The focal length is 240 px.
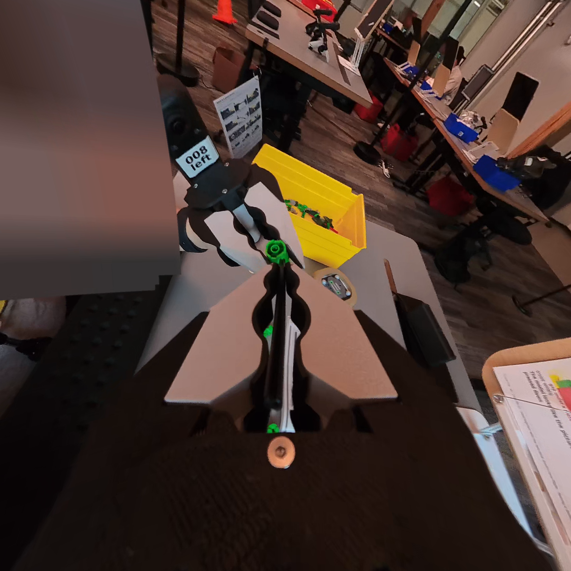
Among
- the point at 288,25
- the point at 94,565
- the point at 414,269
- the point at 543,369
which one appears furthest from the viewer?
the point at 288,25

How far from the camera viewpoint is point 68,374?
27.1cm

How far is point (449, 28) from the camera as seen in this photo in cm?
214.1

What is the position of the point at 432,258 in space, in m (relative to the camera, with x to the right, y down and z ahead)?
(1.435, -0.260, 2.343)

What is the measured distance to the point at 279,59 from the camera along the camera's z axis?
126.1 cm

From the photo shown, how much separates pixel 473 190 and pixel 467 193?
1313mm

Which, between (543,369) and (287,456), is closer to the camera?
(287,456)

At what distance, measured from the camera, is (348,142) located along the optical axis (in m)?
3.125

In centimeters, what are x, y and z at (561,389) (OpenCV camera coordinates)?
(37.7, 14.3, 32.8)

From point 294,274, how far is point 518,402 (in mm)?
439

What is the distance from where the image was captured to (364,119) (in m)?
3.935

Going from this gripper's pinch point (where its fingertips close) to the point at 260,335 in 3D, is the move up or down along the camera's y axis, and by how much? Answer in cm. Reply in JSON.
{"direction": "down", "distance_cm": 3.1}

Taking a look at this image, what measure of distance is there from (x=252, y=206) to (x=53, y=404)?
11.60 inches

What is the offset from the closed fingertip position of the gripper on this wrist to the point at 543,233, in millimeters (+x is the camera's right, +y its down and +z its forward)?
(4756, -939, 4266)

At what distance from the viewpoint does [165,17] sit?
295.5cm

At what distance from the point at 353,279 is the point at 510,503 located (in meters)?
0.492

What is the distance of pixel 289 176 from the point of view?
61.5 cm

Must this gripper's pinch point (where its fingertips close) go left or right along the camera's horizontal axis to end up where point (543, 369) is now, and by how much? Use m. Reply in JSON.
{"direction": "right", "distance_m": 0.376}

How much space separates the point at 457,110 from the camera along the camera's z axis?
3286 mm

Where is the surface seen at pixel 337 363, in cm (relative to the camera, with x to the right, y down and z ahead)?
(1.6, 2.4, 7.4)

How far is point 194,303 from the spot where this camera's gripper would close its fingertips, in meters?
0.290

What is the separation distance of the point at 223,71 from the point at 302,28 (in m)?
0.921

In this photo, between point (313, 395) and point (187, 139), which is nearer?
point (313, 395)

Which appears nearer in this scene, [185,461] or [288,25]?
[185,461]

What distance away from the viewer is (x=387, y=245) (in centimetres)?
74.3

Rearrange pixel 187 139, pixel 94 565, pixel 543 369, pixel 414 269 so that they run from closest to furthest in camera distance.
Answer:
pixel 94 565 < pixel 187 139 < pixel 543 369 < pixel 414 269

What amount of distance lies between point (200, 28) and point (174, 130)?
4.658 m
